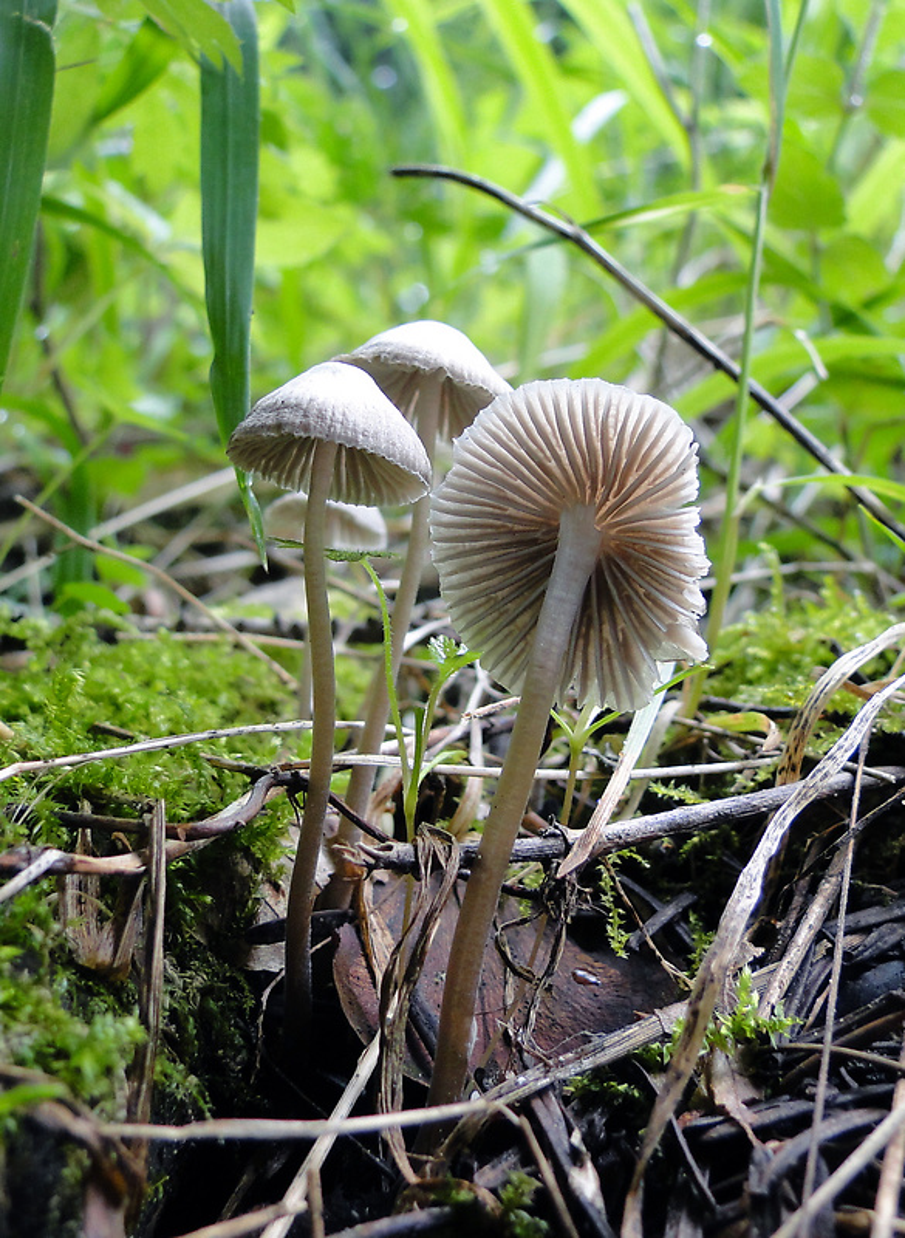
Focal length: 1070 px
What's the z-distance of the mushroom with exposed gills at <559, 596> from the camera? Answer in a sentence.

The camera is separated from the mushroom with exposed gills at <559, 596> by 11.8 cm.

Need depth of the slender white stem at <317, 754> from the camera. Answer in a sentence.

Measured from the camera, the slender white stem at <317, 754> is 11.7 cm away.

is the surface at <0, 966> nearer to camera compared to the surface at <433, 353>
Answer yes or no.

yes

Are the camera and the surface at <218, 1009> separated by more than 20 cm? Answer yes or no.

no

Checking: how far is the surface at <321, 403> from my camera right now? Answer in a sentence.

As far as I can tell, the surface at <321, 403> is 11.4 cm from the camera.

Judging from the image, how far is the slender white stem at <317, 754> from the mushroom with exposed gills at <559, 596>? Answer in a sentence.

The Euclidean distance from the slender white stem at <317, 754> to the mushroom with exposed gills at <559, 596> measures 3.2 cm.

